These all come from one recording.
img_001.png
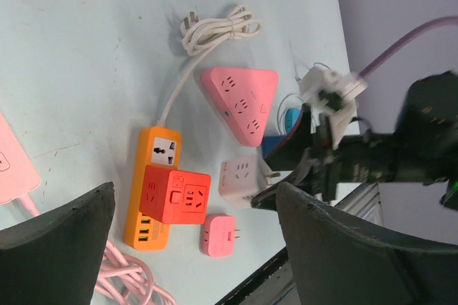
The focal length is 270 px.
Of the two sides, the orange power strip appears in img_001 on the left.
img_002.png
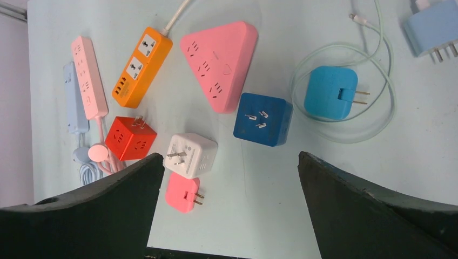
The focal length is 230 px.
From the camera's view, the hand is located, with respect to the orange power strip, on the right.
